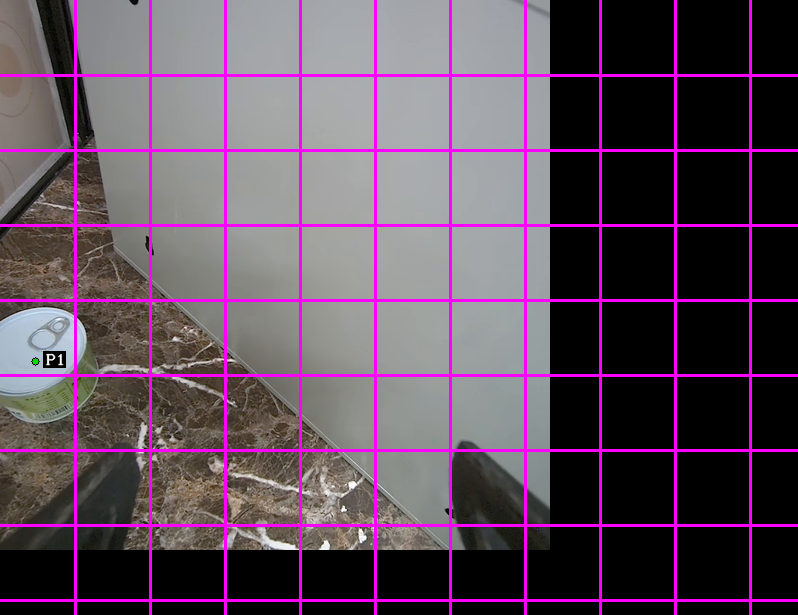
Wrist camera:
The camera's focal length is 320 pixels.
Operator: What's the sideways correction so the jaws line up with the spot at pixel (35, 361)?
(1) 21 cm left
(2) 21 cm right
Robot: 1
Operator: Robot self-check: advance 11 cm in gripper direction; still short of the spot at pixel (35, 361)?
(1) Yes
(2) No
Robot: 1
